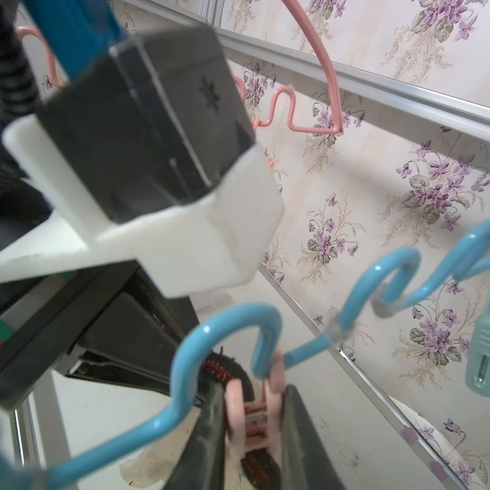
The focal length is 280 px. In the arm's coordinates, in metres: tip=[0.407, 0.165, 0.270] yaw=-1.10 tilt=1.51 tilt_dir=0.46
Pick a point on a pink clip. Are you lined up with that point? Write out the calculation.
Pink clip: at (254, 417)
Spot straight below the gripper: (251, 400)
Error right in the picture: about -0.001 m
Error up in the picture: about -0.008 m
Picture right, in the arm's axes = (cos(yaw), sin(yaw)) = (cos(-1.10), sin(-1.10)) = (0.454, -0.891)
Picture up, in the arm's axes = (-sin(yaw), cos(yaw)) = (0.891, 0.454)
Move = error right * picture right + error up * picture up = -0.001 * (0.454, -0.891) + (-0.008) * (0.891, 0.454) = (-0.008, -0.003) m
New position = tip + move = (0.407, 0.165) + (-0.008, -0.003) = (0.399, 0.162) m
Distance to move = sqrt((-0.008)^2 + (-0.003)^2) = 0.009 m
Lined up (within 0.02 m)? 0.009 < 0.02, so yes
